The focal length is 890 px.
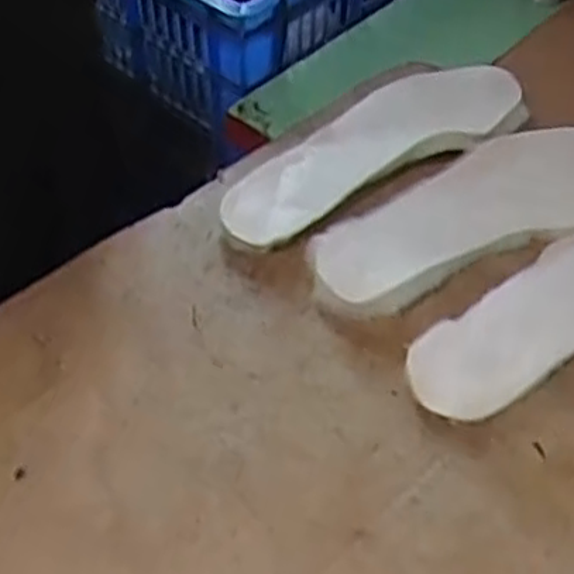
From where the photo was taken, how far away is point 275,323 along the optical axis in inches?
23.36

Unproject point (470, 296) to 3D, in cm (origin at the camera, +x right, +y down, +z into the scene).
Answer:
(12.6, 0.7, 61.5)

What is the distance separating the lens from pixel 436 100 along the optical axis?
0.73 m

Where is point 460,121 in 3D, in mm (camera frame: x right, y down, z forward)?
(145, -138, 738)

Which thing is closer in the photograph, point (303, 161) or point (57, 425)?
point (57, 425)

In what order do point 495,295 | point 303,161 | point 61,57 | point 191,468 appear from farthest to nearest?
point 61,57 > point 303,161 > point 495,295 > point 191,468

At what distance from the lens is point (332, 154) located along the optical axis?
27.46 inches

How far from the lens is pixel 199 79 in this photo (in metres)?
0.83

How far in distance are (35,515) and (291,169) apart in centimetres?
29.5

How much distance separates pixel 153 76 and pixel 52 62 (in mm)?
135

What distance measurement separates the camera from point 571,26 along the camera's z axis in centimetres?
84.0

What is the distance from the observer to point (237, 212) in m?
0.63

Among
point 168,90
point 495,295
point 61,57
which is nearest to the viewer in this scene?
point 495,295

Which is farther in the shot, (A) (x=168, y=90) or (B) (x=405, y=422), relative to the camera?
(A) (x=168, y=90)

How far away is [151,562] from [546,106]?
651mm

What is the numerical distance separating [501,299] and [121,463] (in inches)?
10.41

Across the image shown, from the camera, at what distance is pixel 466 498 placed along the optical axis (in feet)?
1.70

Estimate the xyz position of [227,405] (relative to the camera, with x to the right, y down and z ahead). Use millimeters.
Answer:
(-36, 72, 556)

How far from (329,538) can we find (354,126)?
0.33 meters

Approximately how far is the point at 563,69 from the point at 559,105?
0.170 ft

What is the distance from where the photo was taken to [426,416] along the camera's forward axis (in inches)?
21.48

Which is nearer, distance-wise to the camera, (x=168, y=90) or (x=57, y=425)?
(x=57, y=425)

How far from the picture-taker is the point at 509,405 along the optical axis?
54.6 cm
